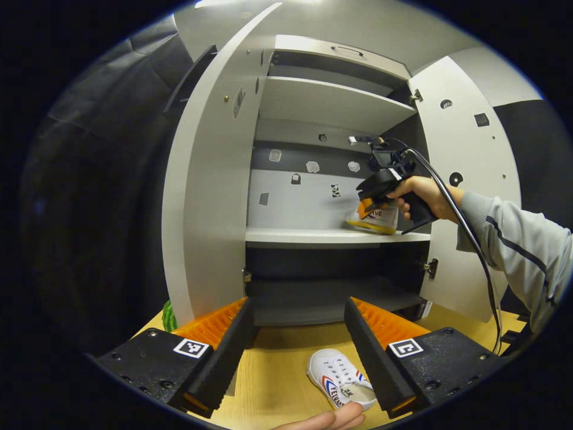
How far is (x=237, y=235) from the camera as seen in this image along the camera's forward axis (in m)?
0.274

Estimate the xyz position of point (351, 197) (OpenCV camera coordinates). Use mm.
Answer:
(240, -75, 677)

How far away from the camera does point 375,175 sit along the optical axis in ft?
1.078

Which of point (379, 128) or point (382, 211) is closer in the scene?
point (382, 211)

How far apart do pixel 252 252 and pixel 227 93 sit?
0.566 metres

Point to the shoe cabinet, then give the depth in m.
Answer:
[329,236], 0.365 m

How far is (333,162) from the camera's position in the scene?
0.669 m

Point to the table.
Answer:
(281, 370)

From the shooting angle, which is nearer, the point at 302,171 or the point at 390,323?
the point at 390,323

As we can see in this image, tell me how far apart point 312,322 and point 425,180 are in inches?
14.89

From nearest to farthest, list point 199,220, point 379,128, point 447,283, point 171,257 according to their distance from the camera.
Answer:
point 171,257 < point 199,220 < point 447,283 < point 379,128

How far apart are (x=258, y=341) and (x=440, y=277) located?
19.20 inches

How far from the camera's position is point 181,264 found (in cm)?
9.0

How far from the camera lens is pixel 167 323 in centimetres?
31.4

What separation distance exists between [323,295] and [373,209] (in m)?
0.280

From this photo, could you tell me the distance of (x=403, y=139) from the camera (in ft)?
1.683

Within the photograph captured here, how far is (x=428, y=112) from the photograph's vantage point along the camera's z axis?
356mm

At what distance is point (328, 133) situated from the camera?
2.173ft

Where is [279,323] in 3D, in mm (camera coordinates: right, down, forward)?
(-19, 248, 326)
